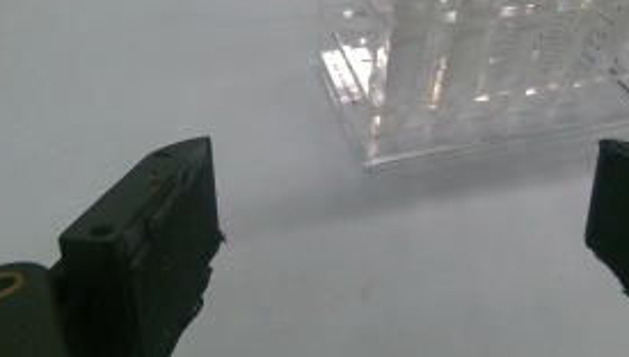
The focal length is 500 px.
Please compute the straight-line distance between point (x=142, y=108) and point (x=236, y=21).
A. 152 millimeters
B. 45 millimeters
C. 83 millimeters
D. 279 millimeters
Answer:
C
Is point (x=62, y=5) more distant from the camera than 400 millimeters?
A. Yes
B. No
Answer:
B
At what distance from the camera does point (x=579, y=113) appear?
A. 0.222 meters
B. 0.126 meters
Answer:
A
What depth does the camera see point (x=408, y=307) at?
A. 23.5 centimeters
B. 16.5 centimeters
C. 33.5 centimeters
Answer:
B
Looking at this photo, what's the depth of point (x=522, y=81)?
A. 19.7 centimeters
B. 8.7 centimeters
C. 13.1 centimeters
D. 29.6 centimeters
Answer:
A
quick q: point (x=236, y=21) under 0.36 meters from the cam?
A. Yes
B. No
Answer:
A
